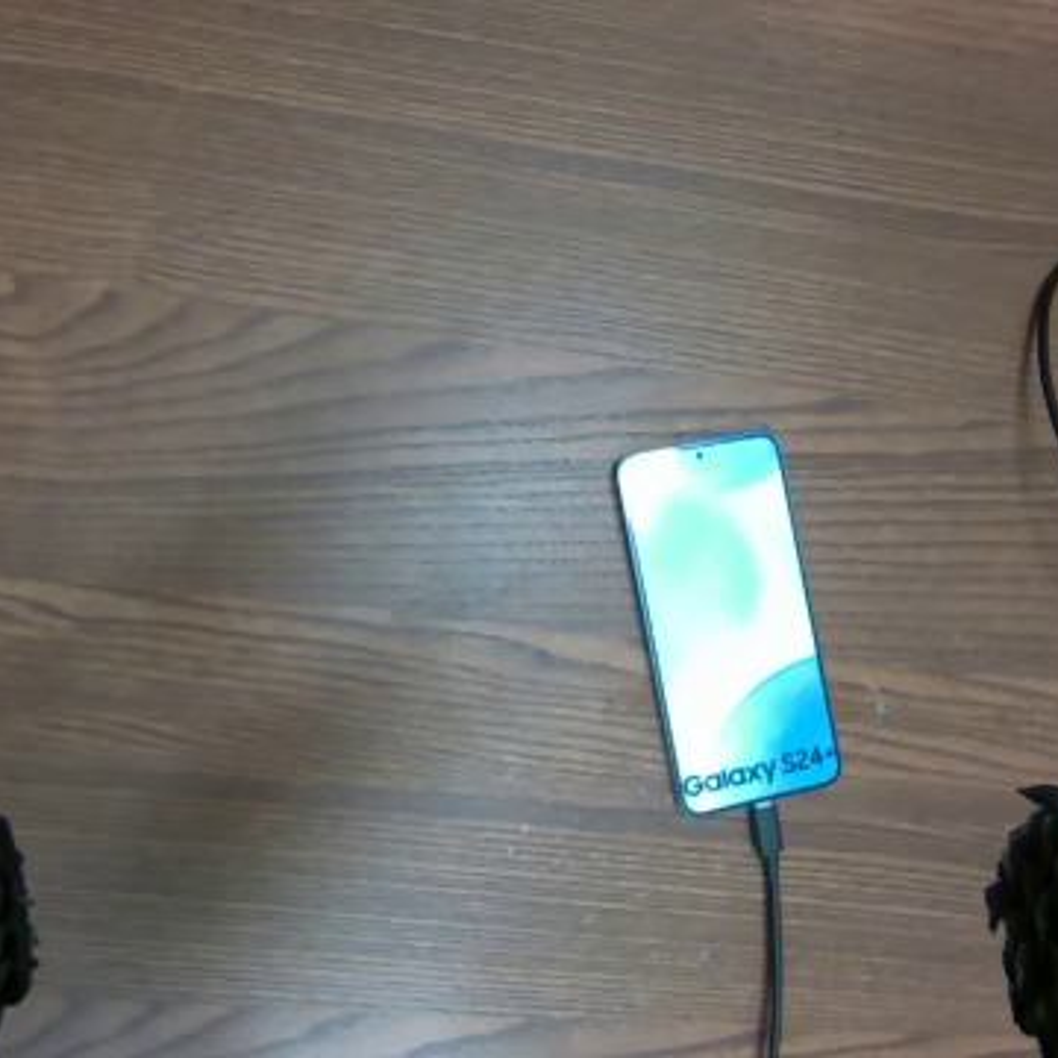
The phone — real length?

About 155 millimetres

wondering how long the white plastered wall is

There isn't a white plastered wall in this view.

